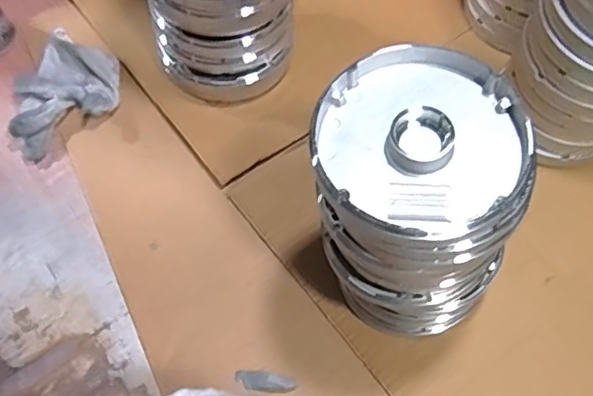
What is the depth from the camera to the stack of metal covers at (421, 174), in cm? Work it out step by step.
Edge pixels: (417, 44), (417, 337)
True size across the view ≈ 23.3 cm
Size in pixels = 337 - 44 = 293 px
Focal length ≈ 580 px
Distance from the camera = focal length · true size / size in pixels = 580 · 23.3 / 293 = 46.1 cm
